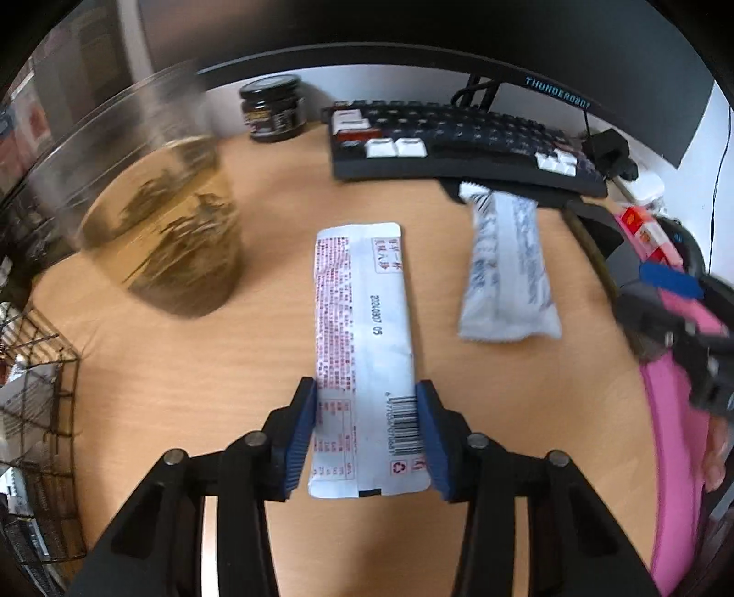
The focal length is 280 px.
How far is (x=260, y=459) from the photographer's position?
0.067m

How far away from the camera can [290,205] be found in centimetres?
18.9

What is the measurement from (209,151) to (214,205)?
0.025 meters

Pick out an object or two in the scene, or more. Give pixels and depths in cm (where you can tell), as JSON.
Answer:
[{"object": "black wire basket", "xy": [36, 413]}, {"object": "long white snack packet", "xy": [362, 321], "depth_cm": 14.0}, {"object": "dark jar", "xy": [272, 107], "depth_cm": 20.9}, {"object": "wooden desk", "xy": [183, 367], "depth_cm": 13.0}]

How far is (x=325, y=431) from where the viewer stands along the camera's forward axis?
0.116m

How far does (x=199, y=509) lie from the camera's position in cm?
5.6

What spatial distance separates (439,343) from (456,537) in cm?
9.8

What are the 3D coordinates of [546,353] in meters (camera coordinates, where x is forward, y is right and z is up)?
(0.136, 0.105, -0.024)

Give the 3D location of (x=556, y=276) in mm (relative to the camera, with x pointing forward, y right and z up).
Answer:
(163, 135, 25)

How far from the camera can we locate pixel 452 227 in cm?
18.0

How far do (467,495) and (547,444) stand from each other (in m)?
0.087

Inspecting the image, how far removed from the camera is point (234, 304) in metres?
0.149

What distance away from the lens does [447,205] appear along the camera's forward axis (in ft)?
0.629

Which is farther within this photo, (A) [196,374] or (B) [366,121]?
(B) [366,121]

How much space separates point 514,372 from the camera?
0.131 metres

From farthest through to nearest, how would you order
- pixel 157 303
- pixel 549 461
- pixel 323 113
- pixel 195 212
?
pixel 323 113, pixel 157 303, pixel 195 212, pixel 549 461

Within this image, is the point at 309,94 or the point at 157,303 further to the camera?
the point at 309,94

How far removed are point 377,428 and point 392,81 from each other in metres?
0.335
